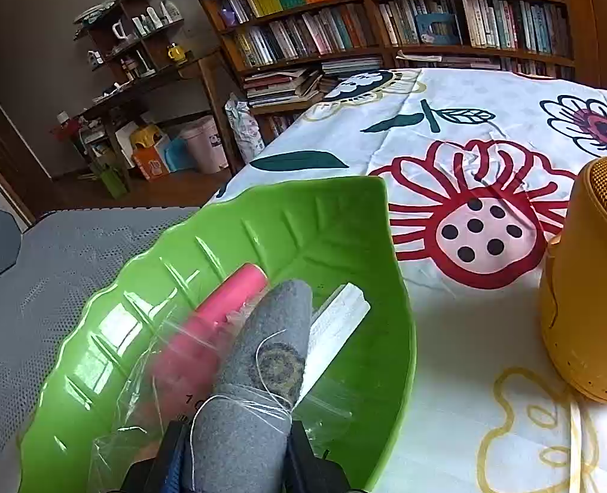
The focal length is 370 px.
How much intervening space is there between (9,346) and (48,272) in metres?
0.335

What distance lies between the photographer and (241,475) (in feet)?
0.259

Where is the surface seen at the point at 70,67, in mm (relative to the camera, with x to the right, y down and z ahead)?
(-1826, -1686, 2435)

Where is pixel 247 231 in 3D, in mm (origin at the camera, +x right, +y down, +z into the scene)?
(-34, -9, 224)

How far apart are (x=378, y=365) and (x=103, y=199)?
294.7 centimetres

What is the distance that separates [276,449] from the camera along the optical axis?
90mm

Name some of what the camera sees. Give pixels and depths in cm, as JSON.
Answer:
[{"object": "green bowl", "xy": [115, 333], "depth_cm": 18.2}]

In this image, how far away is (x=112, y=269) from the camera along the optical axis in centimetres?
93.1

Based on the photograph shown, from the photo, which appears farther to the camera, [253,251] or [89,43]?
[89,43]

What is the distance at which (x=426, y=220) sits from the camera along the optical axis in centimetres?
22.4

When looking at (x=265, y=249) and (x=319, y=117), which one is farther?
(x=319, y=117)

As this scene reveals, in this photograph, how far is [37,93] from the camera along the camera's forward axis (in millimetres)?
2853

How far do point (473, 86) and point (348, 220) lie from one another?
307 mm

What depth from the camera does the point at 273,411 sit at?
10.0cm

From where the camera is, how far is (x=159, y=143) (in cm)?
247.0

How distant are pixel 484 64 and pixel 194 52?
1602 millimetres

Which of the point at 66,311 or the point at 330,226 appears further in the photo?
the point at 66,311

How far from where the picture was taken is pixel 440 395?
0.140 metres
